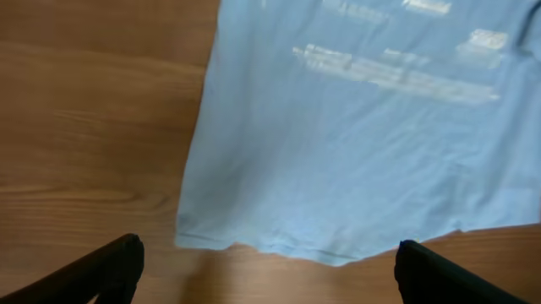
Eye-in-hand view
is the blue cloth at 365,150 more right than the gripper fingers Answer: yes
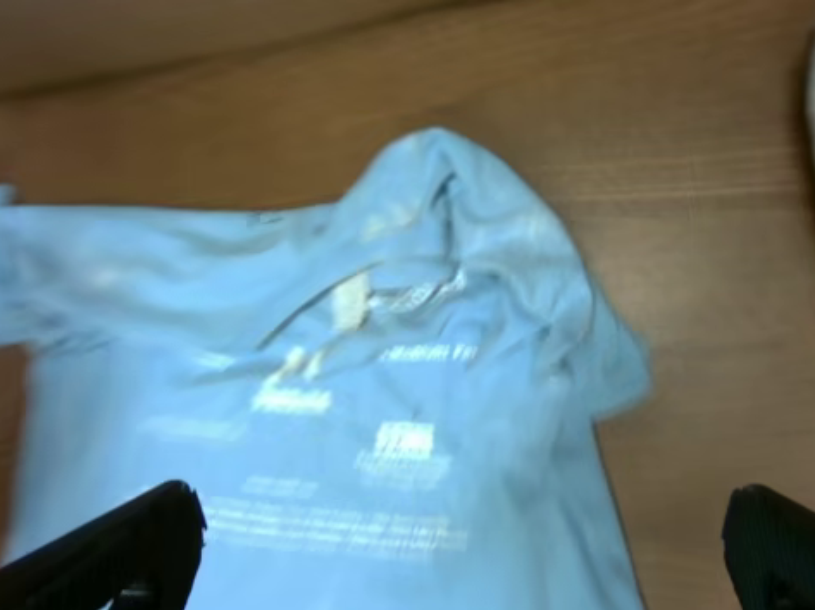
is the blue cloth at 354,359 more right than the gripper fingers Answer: no
